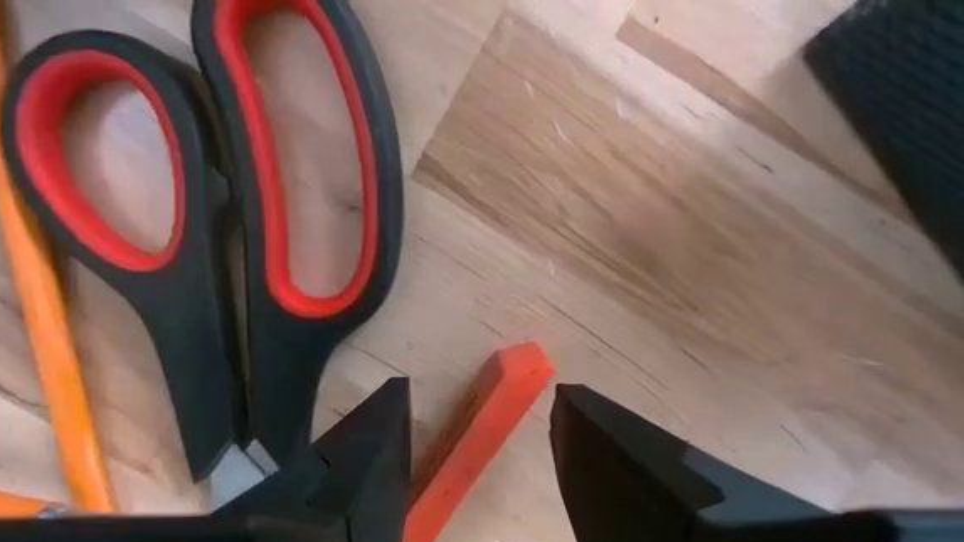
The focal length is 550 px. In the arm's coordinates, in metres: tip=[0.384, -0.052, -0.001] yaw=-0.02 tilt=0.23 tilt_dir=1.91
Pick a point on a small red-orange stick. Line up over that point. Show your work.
Small red-orange stick: pixel (475, 440)
Going straight down, the gripper lands at: (490, 391)
Offset right in the image ≈ -0.003 m
Offset up in the image ≈ -0.011 m
Image right, in the arm's axes = (cos(yaw), sin(yaw)) = (cos(-0.02), sin(-0.02)) = (1.000, -0.020)
Image up, in the arm's axes = (-sin(yaw), cos(yaw)) = (0.020, 1.000)
Move = offset right × image right + offset up × image up = -0.003 × (1.000, -0.020) + (-0.011) × (0.020, 1.000) = (-0.003, -0.011) m
New position = tip + move = (0.384, -0.052) + (-0.003, -0.011) = (0.381, -0.063) m
Length of the move = √((-0.003)² + (-0.011)²) = 0.011 m
Lined up to begin with (within 0.02 m)? 0.011 < 0.02, so yes
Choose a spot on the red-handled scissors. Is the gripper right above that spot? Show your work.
Red-handled scissors: pixel (224, 219)
Going straight down, the gripper lands at: (490, 391)
Offset right in the image ≈ -0.054 m
Offset up in the image ≈ 0.034 m
Image right, in the arm's axes = (cos(yaw), sin(yaw)) = (cos(-0.02), sin(-0.02)) = (1.000, -0.020)
Image up, in the arm's axes = (-sin(yaw), cos(yaw)) = (0.020, 1.000)
Move = offset right × image right + offset up × image up = -0.054 × (1.000, -0.020) + 0.034 × (0.020, 1.000) = (-0.053, 0.035) m
New position = tip + move = (0.384, -0.052) + (-0.053, 0.035) = (0.331, -0.017) m
Length of the move = √((-0.053)² + 0.035²) = 0.064 m
Lined up (within 0.02 m)? 0.064 ≥ 0.02, so no
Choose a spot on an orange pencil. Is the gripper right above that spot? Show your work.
Orange pencil: pixel (24, 253)
Going straight down, the gripper lands at: (490, 391)
Offset right in the image ≈ -0.096 m
Offset up in the image ≈ 0.027 m
Image right, in the arm's axes = (cos(yaw), sin(yaw)) = (cos(-0.02), sin(-0.02)) = (1.000, -0.020)
Image up, in the arm's axes = (-sin(yaw), cos(yaw)) = (0.020, 1.000)
Move = offset right × image right + offset up × image up = -0.096 × (1.000, -0.020) + 0.027 × (0.020, 1.000) = (-0.095, 0.029) m
New position = tip + move = (0.384, -0.052) + (-0.095, 0.029) = (0.289, -0.023) m
Length of the move = √((-0.095)² + 0.029²) = 0.099 m
Lined up (within 0.02 m)? 0.099 ≥ 0.02, so no
